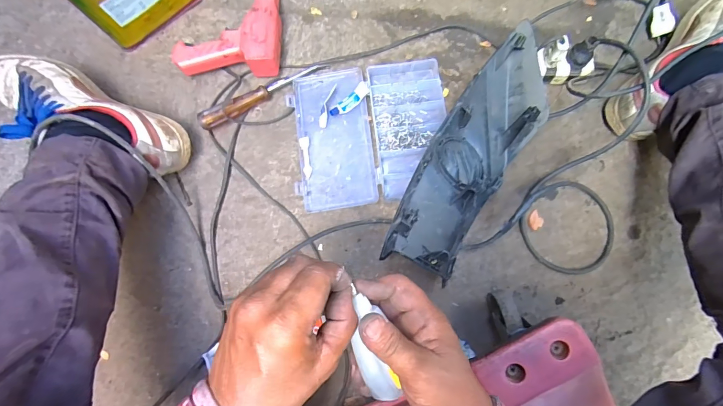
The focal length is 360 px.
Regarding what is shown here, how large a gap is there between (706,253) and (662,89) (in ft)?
0.812

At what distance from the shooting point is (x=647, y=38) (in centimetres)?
58.0

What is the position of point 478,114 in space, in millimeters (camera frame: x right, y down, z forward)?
(168, -127, 521)

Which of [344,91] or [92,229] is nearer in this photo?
[92,229]

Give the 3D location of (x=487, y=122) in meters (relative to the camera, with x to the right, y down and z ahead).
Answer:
(0.183, -0.118, 0.528)

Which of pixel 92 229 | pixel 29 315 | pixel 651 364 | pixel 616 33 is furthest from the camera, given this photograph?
pixel 616 33

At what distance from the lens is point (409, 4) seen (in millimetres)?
601

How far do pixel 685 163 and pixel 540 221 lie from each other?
16.9 centimetres

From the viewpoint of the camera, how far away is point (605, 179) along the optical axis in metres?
0.526

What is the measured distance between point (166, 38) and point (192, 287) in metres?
0.406

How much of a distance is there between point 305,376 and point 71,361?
0.233 metres

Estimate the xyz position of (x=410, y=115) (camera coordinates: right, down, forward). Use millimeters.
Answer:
(75, -133, 551)

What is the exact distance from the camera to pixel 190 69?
21.58 inches

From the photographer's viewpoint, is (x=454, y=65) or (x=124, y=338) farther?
(x=454, y=65)

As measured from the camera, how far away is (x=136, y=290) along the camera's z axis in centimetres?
50.4

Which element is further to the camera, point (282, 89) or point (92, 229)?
point (282, 89)

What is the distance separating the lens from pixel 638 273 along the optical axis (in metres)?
0.493

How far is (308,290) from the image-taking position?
235 millimetres

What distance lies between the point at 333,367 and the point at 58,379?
0.802 ft

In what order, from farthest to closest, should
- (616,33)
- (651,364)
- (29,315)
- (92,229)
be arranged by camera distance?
(616,33), (651,364), (92,229), (29,315)

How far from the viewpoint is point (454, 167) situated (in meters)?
0.481

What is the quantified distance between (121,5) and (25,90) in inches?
6.76

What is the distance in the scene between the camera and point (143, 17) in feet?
1.841
